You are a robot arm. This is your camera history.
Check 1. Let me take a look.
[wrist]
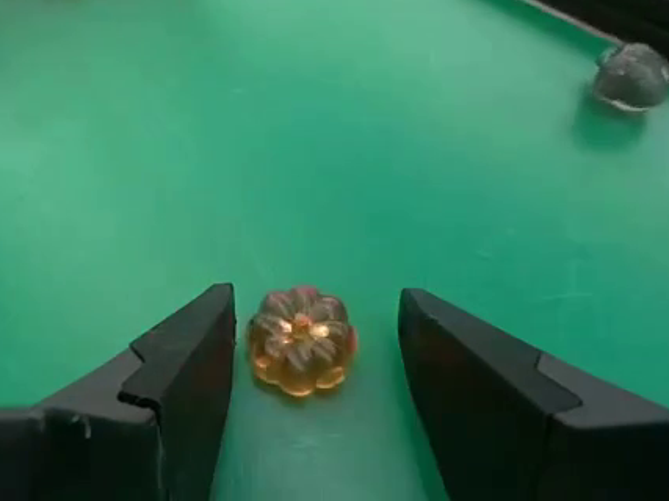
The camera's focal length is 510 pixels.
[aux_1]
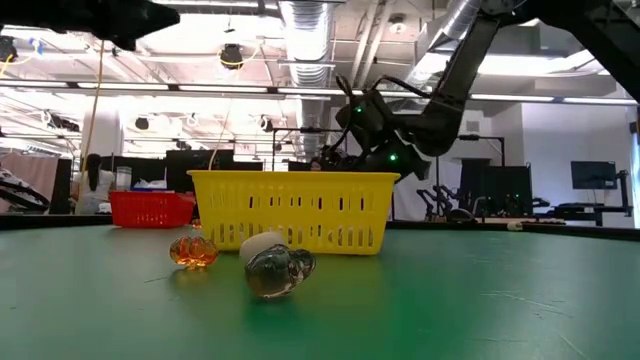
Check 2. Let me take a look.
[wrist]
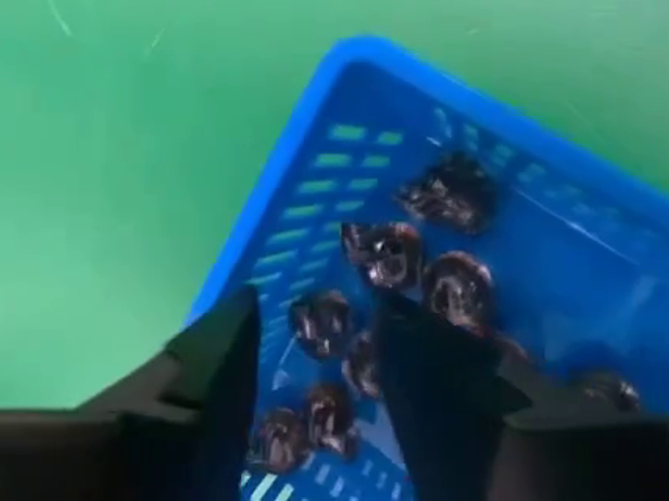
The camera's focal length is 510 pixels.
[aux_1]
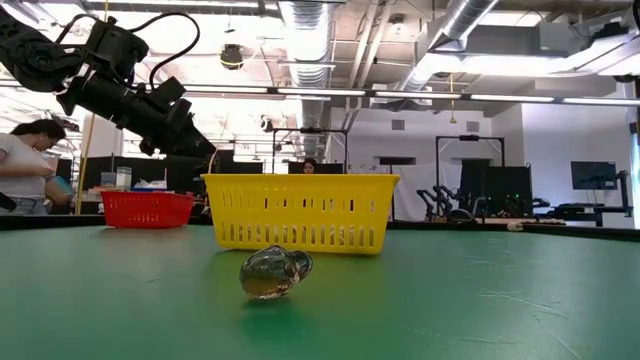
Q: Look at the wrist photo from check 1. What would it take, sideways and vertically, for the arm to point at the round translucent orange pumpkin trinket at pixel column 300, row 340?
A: Left by 5 mm, then down by 3 mm
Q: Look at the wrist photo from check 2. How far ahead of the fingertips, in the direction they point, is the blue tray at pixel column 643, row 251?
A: 16 mm
